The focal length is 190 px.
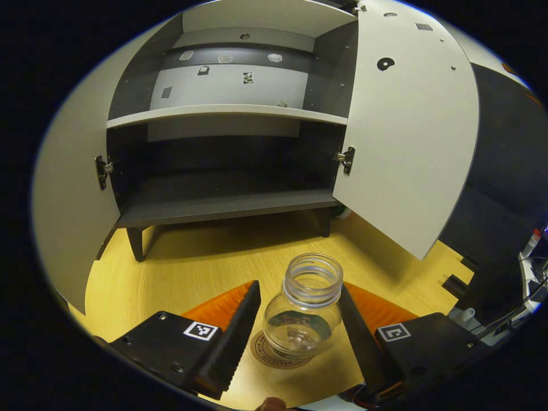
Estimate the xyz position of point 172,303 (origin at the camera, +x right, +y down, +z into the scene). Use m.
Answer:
(-0.182, 0.185, 0.234)

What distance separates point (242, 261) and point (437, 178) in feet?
1.193

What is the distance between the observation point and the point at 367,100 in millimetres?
243

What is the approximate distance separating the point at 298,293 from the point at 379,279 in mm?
285

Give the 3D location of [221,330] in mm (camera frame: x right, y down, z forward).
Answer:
(-31, 74, 73)

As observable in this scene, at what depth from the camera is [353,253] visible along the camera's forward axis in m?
0.368

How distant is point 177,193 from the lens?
1.129 ft

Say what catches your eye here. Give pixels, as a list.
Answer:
- lidless glass jar (305, 313)
- coaster (274, 359)

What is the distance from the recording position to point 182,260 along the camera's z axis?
1.091 ft

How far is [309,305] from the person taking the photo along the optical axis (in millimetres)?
105

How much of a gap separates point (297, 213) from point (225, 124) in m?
0.356

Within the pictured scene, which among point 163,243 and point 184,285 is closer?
point 184,285

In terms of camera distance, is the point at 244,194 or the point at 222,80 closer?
the point at 244,194

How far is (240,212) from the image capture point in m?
0.297

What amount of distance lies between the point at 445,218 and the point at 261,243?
13.83 inches

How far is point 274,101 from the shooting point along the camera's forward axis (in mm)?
482

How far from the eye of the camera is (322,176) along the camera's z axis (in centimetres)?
41.0

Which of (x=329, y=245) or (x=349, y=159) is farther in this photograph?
(x=329, y=245)
